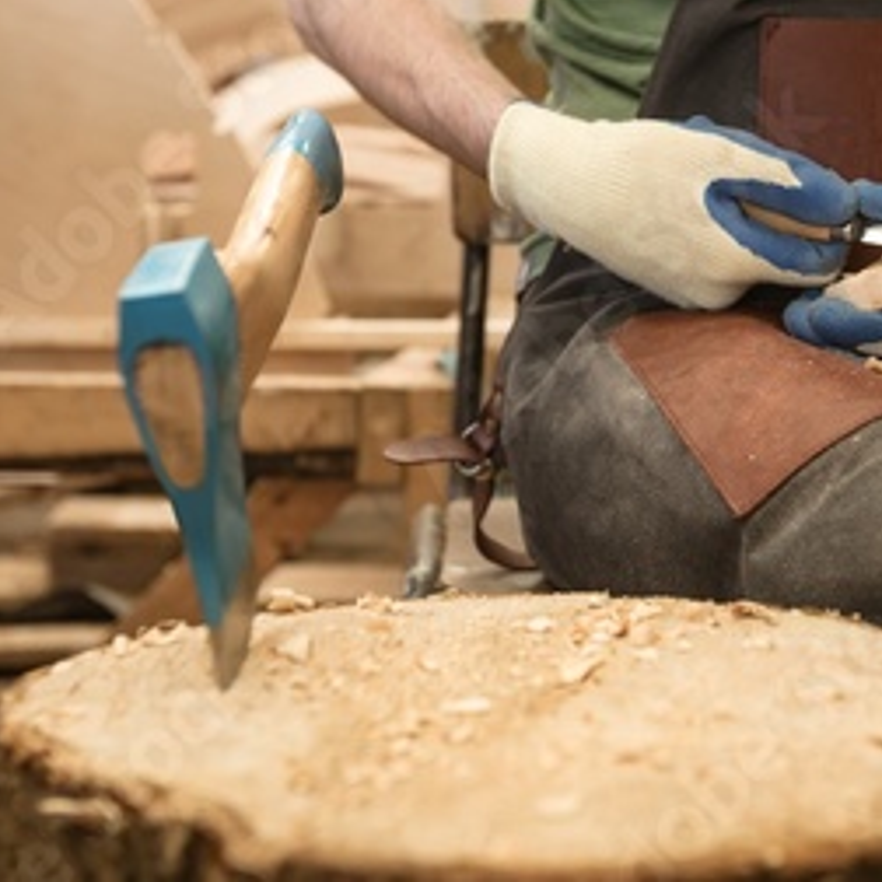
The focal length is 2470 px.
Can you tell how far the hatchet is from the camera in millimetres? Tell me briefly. The hatchet appears at a camera distance of 1000 mm.
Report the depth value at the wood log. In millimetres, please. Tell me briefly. From where the picture was taken, the wood log is about 957 mm away.
